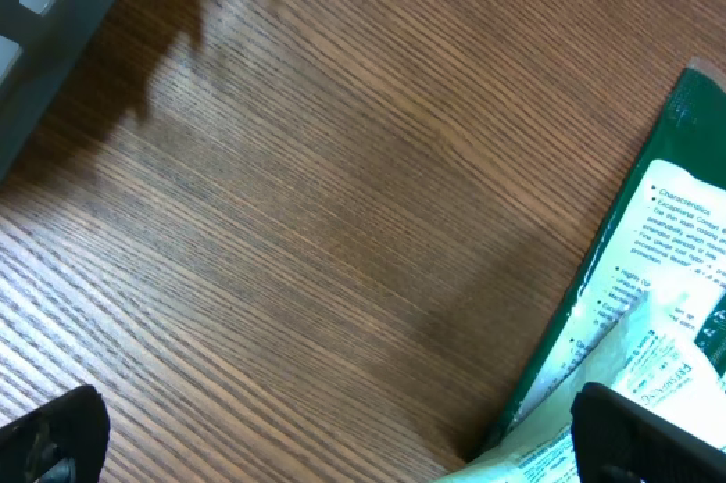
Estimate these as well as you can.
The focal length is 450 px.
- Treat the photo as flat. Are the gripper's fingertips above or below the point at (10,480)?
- In the photo, the gripper's fingertips are above the point at (10,480).
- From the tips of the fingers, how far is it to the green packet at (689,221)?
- 6.5 in from the fingertips.
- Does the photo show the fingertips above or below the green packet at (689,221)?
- In the photo, the fingertips are below the green packet at (689,221).
